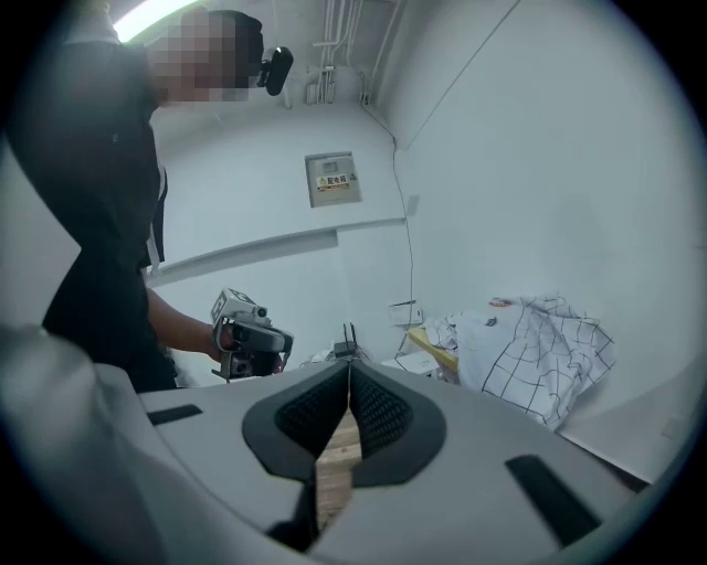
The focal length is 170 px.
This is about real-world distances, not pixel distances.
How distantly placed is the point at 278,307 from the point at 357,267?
83.3 cm

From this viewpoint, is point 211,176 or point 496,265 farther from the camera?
point 211,176

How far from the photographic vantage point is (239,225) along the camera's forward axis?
129.3 centimetres

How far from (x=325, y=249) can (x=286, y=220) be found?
44.0 centimetres

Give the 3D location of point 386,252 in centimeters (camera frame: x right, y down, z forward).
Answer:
(30.5, -27.5, 153.6)

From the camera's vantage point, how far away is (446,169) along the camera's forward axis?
0.964m

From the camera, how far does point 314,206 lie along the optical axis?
55.70 inches

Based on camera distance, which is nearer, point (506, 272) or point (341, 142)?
point (506, 272)

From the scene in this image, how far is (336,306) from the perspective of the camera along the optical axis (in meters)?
1.575

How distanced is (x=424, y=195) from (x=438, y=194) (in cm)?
16.1

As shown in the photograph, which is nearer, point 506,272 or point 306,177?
point 506,272

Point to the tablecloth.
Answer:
(536, 341)

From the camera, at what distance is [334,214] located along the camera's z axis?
1411mm

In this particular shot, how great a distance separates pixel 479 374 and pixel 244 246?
1.805m

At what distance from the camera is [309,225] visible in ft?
4.539

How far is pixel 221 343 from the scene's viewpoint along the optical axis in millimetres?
232

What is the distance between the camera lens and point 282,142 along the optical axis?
4.293ft

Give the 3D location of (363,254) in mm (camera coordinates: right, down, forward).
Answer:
(95, -248, 1510)
